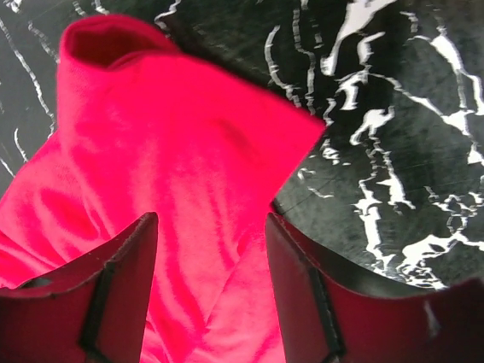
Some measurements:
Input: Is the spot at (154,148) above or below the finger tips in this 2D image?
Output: In the 2D image, the spot at (154,148) is above the finger tips.
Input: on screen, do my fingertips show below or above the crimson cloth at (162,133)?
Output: The fingertips appear below the crimson cloth at (162,133) in the picture.
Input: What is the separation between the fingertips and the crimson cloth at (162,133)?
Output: The straight-line distance between the gripper tips and the crimson cloth at (162,133) is 0.065 m.
